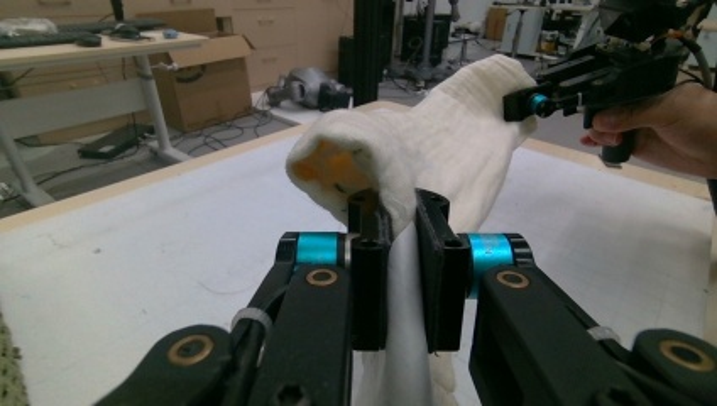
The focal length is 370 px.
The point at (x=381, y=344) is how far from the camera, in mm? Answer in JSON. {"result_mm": 81}
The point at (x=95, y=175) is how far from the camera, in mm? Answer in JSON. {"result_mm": 1839}
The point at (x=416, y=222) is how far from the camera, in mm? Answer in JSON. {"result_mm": 109}
